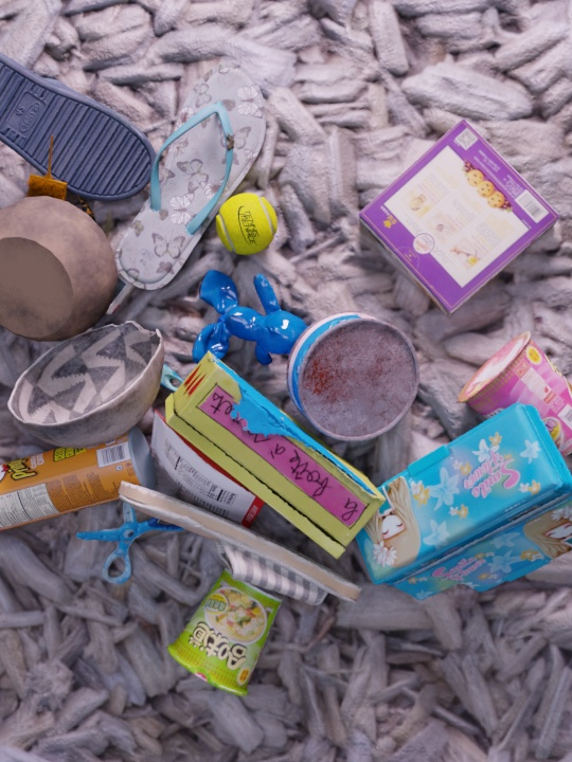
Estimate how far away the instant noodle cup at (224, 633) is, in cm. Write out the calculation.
Edges: (254, 587), (203, 679)
Physical size ≈ 11.3 cm
Apparent size = √((254 - 203)² + (679 - 587)²) = 105 px
Focal length ≈ 970 px
Distance = focal length × physical size / apparent size = 970 × 11.3 / 105 = 104.4 cm
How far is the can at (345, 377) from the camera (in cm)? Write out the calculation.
Edges: (287, 377), (418, 377)
Physical size ≈ 13.5 cm
Apparent size = 418 - 287 = 131 px
Distance = focal length × physical size / apparent size = 970 × 13.5 / 131 = 100.0 cm
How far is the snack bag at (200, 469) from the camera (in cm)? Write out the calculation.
Edges: (151, 430), (254, 521)
Physical size ≈ 14.4 cm
Apparent size = √((254 - 151)² + (521 - 430)²) = 137 px
Distance = focal length × physical size / apparent size = 970 × 14.4 / 137 = 102.0 cm
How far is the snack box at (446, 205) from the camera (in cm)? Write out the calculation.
Edges: (403, 268), (513, 167)
Physical size ≈ 15.6 cm
Apparent size = √((513 - 403)² + (268 - 167)²) = 149 px
Distance = focal length × physical size / apparent size = 970 × 15.6 / 149 = 101.6 cm
